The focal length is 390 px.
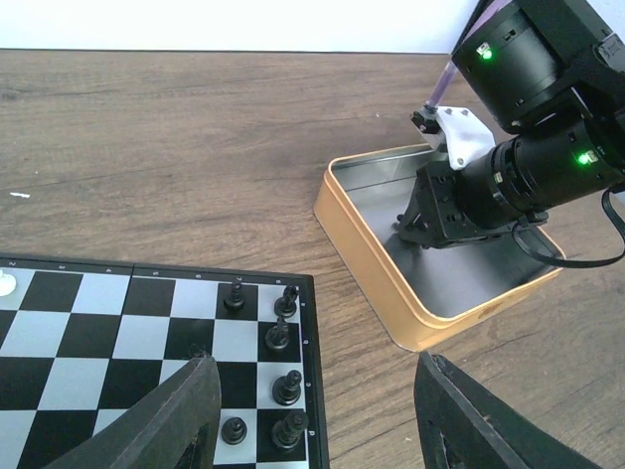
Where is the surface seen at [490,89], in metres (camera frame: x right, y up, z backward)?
(0.110, 0.090, -0.239)

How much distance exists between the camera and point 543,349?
1.175 ft

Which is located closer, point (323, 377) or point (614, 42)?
point (614, 42)

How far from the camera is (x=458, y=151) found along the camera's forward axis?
309mm

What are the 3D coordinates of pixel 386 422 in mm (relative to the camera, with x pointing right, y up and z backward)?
(54, -138, -283)

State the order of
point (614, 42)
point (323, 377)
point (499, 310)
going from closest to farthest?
point (614, 42) → point (323, 377) → point (499, 310)

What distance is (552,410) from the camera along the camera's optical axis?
32.0 centimetres

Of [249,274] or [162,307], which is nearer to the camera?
[162,307]

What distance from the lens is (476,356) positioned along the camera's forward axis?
336 mm

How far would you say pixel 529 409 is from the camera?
1.035ft

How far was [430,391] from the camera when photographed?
8.2 cm

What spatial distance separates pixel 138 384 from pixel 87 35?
47.0 cm

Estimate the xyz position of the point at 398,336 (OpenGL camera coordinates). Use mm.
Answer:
(71, -84, -319)

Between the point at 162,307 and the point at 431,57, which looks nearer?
the point at 162,307

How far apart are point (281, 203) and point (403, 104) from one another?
0.981 feet

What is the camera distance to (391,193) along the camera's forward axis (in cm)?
44.5

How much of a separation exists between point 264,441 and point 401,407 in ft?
0.361

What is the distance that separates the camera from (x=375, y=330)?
0.329 metres

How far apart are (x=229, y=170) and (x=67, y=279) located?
18.8 cm

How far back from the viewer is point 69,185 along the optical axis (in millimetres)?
350

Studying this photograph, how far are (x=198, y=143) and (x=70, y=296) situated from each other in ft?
0.703

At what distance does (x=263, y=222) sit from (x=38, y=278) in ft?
0.605

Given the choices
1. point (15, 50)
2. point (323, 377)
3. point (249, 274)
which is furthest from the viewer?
point (15, 50)
